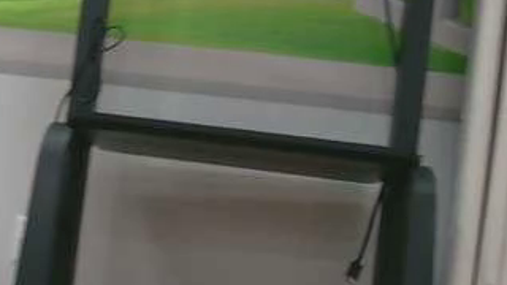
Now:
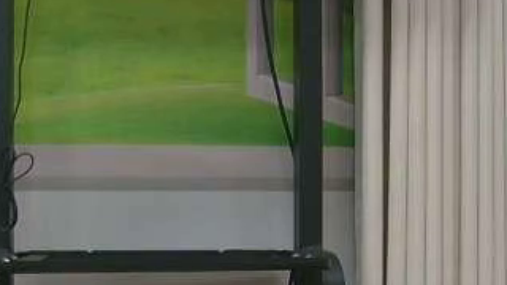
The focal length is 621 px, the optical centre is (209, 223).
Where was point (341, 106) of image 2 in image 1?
[455, 30]
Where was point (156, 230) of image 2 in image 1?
hidden
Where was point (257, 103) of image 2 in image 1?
[364, 19]
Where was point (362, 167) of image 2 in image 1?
[471, 85]
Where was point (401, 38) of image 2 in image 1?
out of view
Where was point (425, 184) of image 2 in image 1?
out of view
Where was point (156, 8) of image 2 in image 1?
out of view
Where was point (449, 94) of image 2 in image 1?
out of view
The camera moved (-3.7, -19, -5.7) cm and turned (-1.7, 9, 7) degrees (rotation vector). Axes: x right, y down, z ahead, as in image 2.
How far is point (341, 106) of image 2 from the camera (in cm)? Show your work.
In image 1: (455, 30)
Lens distortion: small
Corrected for the turn = (455, 30) rotated by (1.7, -9, -7) degrees = (325, -3)
Parallax in y = -3 - 106 = -109 px
Pixels from centre = -3 - 223 = -226 px
Depth = (focal length * move down - pixels from centre * move ahead) / parallax = (621 * (-19) - (-226) * (-5.7)) / (-109) = (-11799 - 1288.2) / (-109) = -13087.2 / (-109) = 120.1 cm
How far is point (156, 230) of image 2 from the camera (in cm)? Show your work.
In image 1: hidden, so can't triangulate
Depth by eye ≈ 115.4 cm
